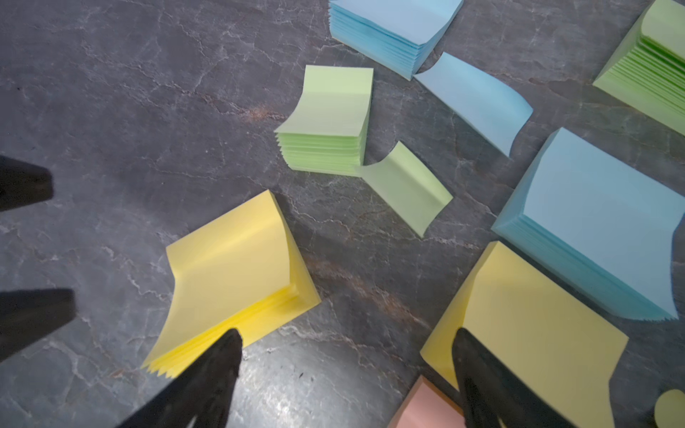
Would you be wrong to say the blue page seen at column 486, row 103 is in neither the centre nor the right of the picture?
yes
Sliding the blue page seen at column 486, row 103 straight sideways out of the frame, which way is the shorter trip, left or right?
right
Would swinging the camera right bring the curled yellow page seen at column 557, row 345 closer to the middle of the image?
yes
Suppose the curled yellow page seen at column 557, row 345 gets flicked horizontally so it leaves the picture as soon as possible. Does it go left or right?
right
